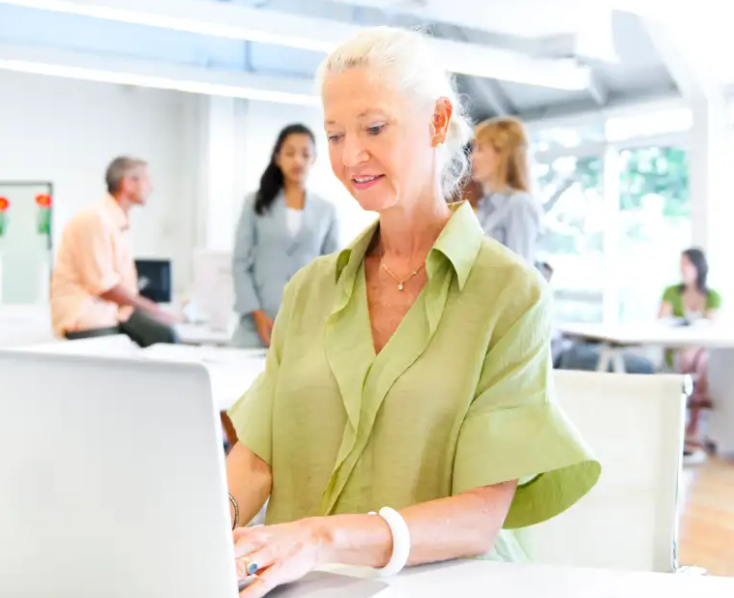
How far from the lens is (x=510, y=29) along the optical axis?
7.22m

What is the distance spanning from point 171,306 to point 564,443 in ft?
18.5

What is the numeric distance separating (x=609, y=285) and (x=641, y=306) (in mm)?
362

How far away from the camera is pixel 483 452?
3.85 ft

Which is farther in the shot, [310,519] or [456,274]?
[456,274]

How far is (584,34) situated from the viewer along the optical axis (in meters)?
7.28

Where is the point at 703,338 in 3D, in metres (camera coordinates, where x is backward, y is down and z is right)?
(-5.27, 0.22, 1.91)

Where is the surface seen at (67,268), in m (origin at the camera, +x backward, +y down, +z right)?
(-4.34, -0.14, -1.40)

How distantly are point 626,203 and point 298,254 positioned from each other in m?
5.56

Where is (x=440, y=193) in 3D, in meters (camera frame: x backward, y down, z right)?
(-1.38, -0.16, 0.11)

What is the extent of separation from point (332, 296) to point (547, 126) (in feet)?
26.6

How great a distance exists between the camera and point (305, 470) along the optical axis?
1318 millimetres

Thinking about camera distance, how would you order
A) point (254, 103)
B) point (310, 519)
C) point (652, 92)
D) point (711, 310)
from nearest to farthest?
point (310, 519) < point (711, 310) < point (652, 92) < point (254, 103)

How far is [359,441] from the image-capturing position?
49.6 inches

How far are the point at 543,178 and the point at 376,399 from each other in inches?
326

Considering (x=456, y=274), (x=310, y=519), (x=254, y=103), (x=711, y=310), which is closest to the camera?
(x=310, y=519)

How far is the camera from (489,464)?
116 centimetres

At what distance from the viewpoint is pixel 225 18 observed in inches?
225

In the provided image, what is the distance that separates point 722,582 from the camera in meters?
1.08

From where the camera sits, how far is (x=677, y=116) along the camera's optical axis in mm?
7892

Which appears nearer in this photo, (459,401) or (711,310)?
(459,401)

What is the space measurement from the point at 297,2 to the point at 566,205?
10.6 ft

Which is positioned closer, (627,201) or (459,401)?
(459,401)
